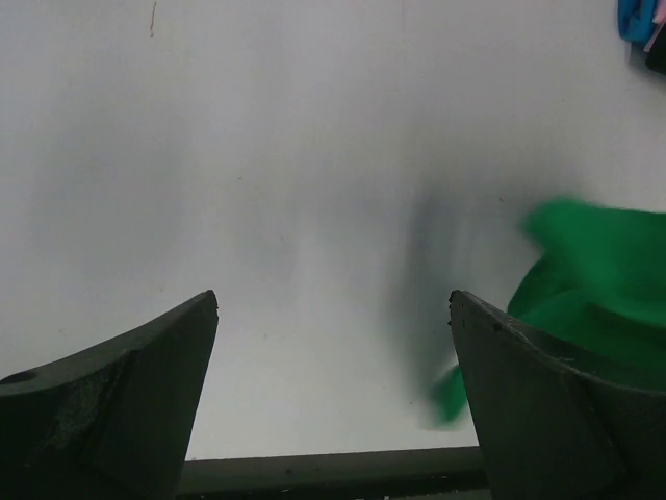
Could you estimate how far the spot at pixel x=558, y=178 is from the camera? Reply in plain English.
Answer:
The camera sees the spot at pixel x=558, y=178 at a depth of 43.0 cm.
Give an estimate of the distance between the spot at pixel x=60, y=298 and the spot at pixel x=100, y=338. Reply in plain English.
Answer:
Straight-line distance, the spot at pixel x=60, y=298 to the spot at pixel x=100, y=338: 3.7 cm.
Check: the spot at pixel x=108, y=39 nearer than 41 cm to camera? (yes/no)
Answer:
yes
